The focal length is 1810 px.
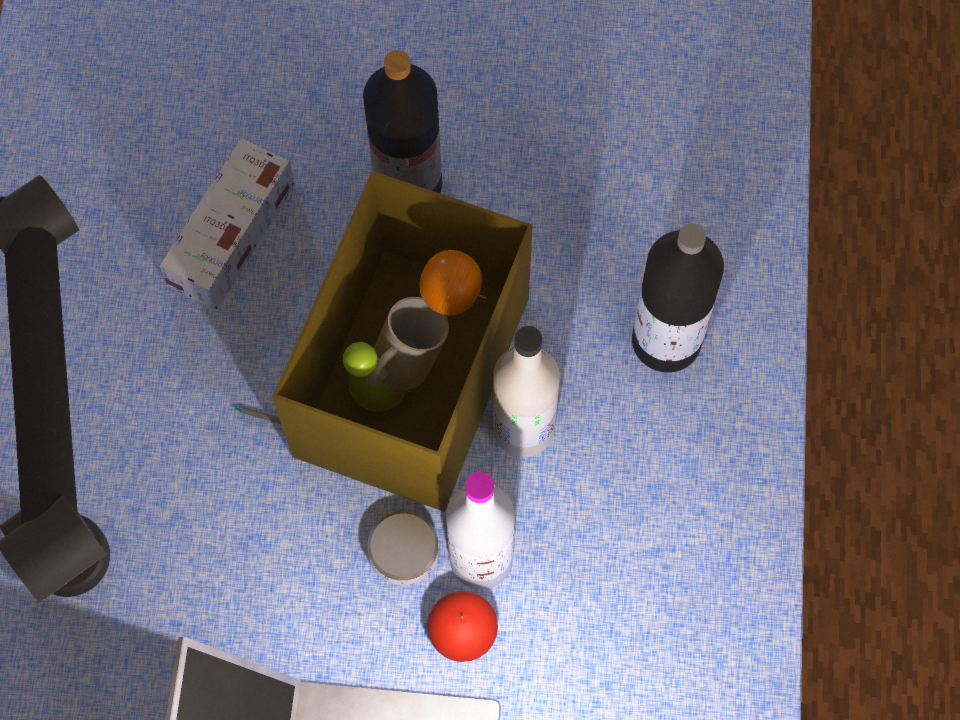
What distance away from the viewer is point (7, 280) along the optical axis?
1932 mm

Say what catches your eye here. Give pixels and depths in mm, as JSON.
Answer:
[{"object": "box", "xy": [228, 224], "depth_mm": 2267}]

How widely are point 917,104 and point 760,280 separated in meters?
1.300

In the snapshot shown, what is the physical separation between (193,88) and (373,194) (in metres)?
0.399

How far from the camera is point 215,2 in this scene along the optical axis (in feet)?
8.075

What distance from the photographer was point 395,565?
2.145 m

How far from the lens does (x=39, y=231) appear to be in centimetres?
194.9

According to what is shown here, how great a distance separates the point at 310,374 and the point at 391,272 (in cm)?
22.5

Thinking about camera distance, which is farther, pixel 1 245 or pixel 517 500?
pixel 517 500

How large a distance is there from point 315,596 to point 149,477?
256mm

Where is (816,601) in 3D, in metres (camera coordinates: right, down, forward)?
(0.578, 0.415, 3.115)

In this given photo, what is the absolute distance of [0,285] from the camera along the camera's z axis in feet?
7.592

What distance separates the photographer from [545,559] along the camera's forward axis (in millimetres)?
2182

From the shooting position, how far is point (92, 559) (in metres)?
1.792

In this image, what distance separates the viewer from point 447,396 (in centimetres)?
225.4

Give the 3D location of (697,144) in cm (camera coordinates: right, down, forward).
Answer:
(28.5, -28.3, 238.0)

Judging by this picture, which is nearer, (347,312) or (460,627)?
(460,627)

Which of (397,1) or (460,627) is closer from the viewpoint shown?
(460,627)
